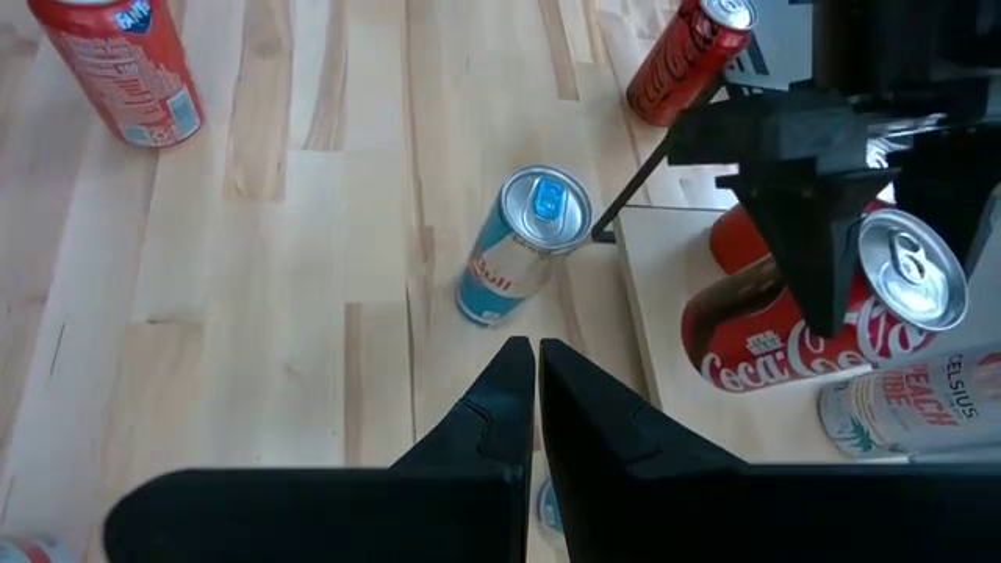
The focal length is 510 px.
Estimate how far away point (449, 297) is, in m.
0.380
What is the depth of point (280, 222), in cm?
36.9
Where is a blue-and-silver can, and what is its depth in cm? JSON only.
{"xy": [537, 225], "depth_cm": 26.5}
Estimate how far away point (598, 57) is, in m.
0.531
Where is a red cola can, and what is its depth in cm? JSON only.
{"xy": [113, 36], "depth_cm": 28.0}
